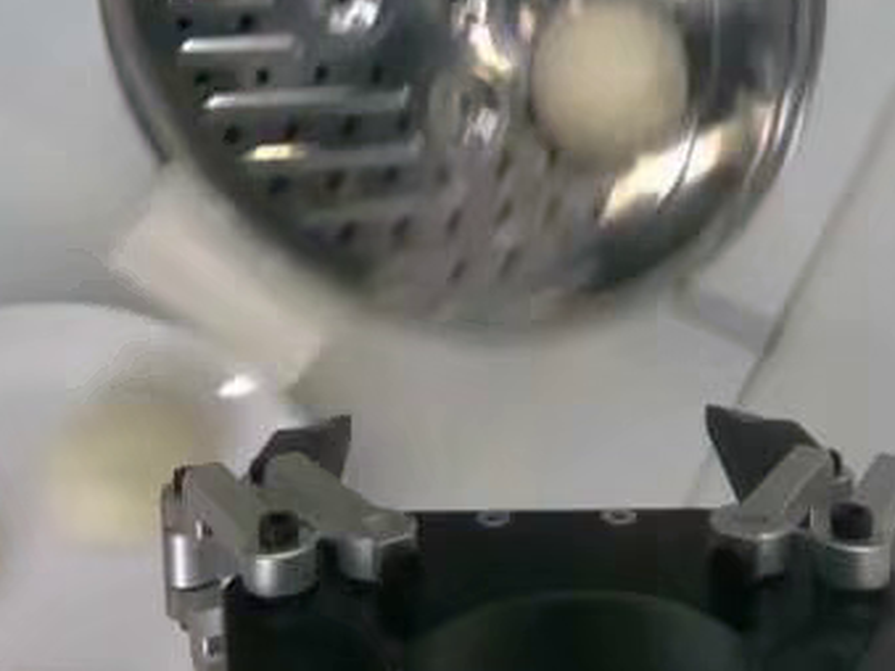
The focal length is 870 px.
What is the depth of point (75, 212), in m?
0.470
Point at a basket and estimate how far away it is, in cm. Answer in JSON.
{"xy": [439, 22], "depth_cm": 39.3}
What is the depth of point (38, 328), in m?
0.445
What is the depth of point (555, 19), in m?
0.410
